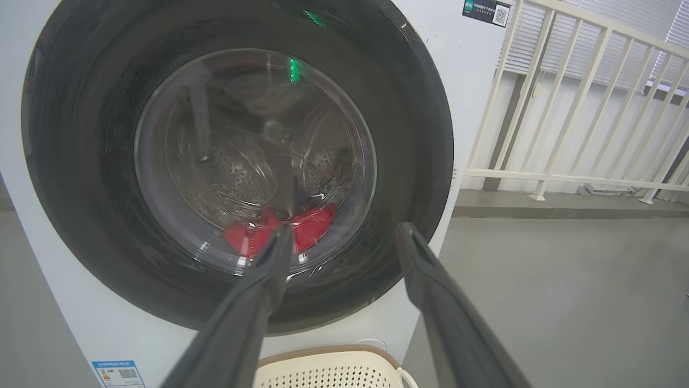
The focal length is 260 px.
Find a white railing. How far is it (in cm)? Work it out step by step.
Location: (632, 125)
Endpoints: (576, 183), (623, 24)
Span in pixels = √((623 − 576)² + (183 − 24)²) = 166 px
Real span ≈ 83.6 cm
Distance = focal length × real span ÷ span in pixels = 260 × 83.6 ÷ 166 = 130.9 cm
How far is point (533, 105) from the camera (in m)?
1.37
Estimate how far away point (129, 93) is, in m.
0.29
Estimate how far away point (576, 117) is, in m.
1.38
